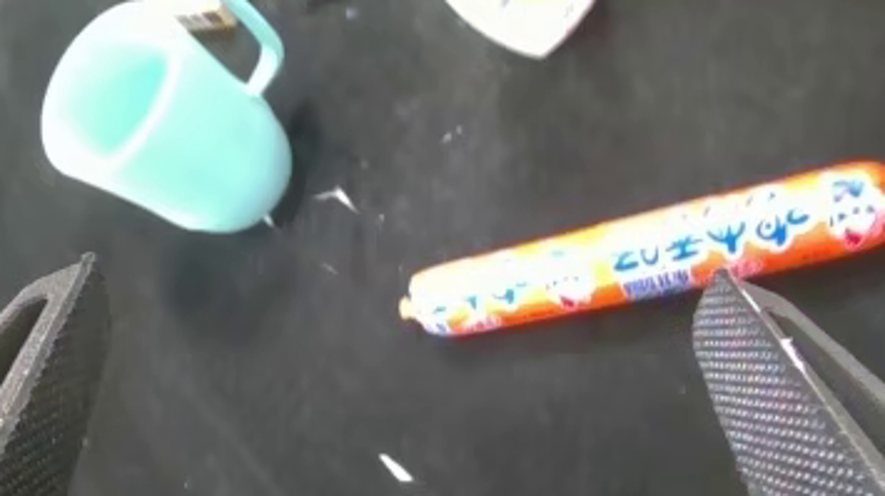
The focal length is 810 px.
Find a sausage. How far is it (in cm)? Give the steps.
Location: (661, 252)
Edge pixels: (652, 209), (672, 291)
Apparent span = sqrt((672 - 652)**2 + (291 - 209)**2) = 84 px
Physical span ~ 2.9 cm
Distance = focal length * physical span / apparent span = 810 * 2.9 / 84 = 28.0 cm
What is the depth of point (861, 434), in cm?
8.9
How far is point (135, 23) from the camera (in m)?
0.345
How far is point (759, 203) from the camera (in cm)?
26.0
